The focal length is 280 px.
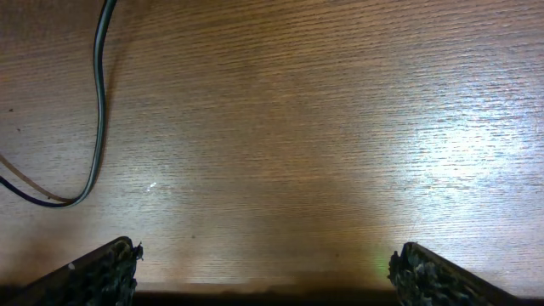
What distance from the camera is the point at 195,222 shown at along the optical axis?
23.8 cm

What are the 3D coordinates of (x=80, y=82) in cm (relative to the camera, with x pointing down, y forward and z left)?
(-4.8, 18.6, 12.9)

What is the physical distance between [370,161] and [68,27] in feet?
0.69

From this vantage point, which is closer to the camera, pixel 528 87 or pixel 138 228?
pixel 528 87

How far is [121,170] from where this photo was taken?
22.0cm

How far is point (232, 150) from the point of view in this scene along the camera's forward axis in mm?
197

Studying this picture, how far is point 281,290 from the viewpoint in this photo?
26.7 centimetres

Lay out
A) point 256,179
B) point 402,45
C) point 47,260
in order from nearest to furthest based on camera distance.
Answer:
1. point 402,45
2. point 256,179
3. point 47,260

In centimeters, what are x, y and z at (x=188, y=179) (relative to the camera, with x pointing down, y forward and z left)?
(2.1, 21.5, 6.3)

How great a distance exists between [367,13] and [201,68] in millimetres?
99

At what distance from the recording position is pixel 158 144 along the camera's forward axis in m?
0.20

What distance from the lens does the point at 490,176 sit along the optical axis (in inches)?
7.04

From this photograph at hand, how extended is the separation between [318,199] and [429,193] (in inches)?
3.03

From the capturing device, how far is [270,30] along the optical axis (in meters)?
0.15

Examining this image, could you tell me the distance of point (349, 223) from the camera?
21.5cm

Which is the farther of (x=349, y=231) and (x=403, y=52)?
(x=349, y=231)

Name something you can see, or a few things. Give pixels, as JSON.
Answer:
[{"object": "cable", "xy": [100, 101]}]

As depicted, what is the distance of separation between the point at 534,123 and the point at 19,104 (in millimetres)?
342
